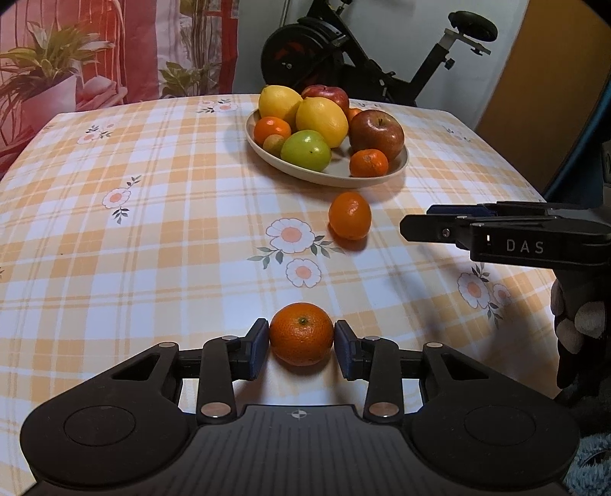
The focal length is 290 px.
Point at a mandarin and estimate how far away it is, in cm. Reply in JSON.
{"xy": [302, 327], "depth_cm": 14.4}
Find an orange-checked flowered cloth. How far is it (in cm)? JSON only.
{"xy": [145, 226], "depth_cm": 21.9}
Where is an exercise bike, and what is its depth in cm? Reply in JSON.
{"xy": [302, 54], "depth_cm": 110.6}
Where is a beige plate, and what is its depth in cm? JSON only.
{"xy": [338, 178], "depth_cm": 25.1}
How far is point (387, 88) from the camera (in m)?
1.05
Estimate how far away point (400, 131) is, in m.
0.29
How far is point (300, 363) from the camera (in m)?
0.15
